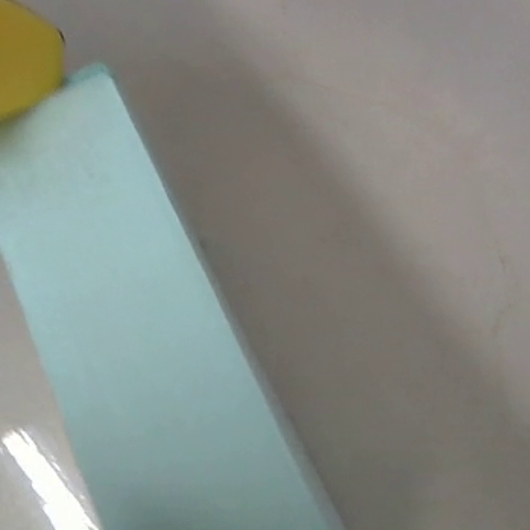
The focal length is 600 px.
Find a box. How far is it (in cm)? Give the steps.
Pixel: (166, 457)
Edge pixels: (81, 468), (259, 379)
Span in the image = √((259 − 81)² + (468 − 379)²) = 199 px
Actual span ≈ 4.1 cm
Distance from the camera = focal length × actual span ÷ span in the image = 600 × 4.1 ÷ 199 = 12.4 cm
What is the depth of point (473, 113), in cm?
23.1
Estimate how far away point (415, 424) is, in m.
0.211
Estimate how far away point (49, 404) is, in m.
0.237
